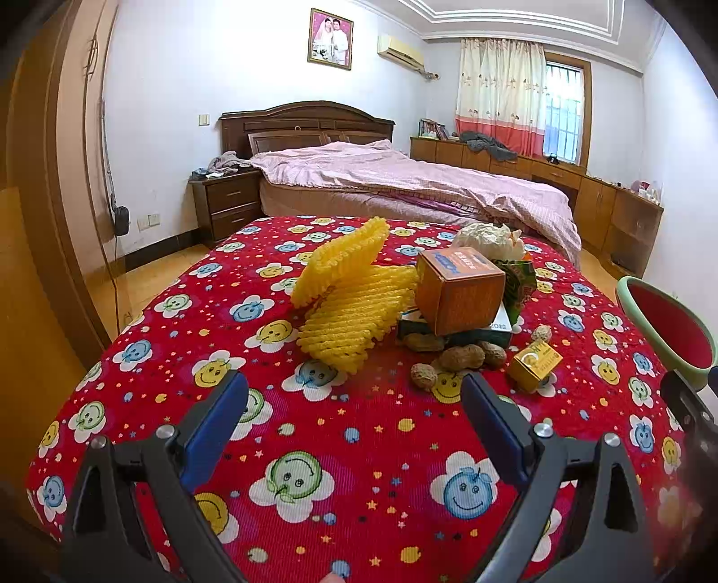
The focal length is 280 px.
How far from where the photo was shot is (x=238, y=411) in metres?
0.099

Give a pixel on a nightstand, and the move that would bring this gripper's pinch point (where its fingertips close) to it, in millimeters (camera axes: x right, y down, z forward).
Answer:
(227,202), offset (-853, -658, 1483)

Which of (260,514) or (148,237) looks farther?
(148,237)

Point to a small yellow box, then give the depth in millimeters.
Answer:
[536,361], 158 millimeters

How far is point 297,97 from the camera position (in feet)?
6.410

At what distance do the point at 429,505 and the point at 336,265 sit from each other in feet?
0.499

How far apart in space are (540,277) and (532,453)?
0.324 meters

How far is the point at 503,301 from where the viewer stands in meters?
0.218

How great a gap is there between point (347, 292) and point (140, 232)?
2.042 metres

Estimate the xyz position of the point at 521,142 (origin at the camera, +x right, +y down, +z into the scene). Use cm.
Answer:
(204.8, -191.4, 257.6)

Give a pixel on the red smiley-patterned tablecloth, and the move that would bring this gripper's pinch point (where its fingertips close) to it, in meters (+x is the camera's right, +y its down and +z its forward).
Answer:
(350, 449), offset (-0.003, 0.046, -0.001)

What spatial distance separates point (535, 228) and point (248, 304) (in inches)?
36.68

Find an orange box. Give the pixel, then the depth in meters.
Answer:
(460, 292), 0.163 meters

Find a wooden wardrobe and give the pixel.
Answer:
(41, 224)

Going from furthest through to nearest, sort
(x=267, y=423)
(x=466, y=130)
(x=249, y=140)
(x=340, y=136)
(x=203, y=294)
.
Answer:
(x=466, y=130), (x=340, y=136), (x=249, y=140), (x=203, y=294), (x=267, y=423)

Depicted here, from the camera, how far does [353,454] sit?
0.416 feet

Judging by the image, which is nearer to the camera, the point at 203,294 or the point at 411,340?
the point at 411,340

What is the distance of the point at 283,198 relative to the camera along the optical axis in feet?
5.272

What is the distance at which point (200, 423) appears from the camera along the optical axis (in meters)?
0.070

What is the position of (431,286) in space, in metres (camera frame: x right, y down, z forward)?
(0.048, -0.007, 0.172)

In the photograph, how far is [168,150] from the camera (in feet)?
4.583

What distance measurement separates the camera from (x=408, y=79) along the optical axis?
2.790 meters
